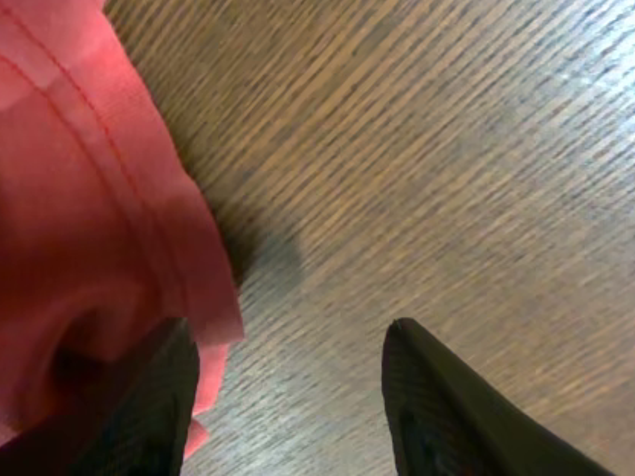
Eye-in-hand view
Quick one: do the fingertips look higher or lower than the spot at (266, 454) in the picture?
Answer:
higher
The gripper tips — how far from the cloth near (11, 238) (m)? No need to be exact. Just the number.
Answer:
0.06
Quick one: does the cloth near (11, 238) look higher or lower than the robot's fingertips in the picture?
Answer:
higher
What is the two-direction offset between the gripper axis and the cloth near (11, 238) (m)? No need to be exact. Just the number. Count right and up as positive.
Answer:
[-0.06, 0.02]
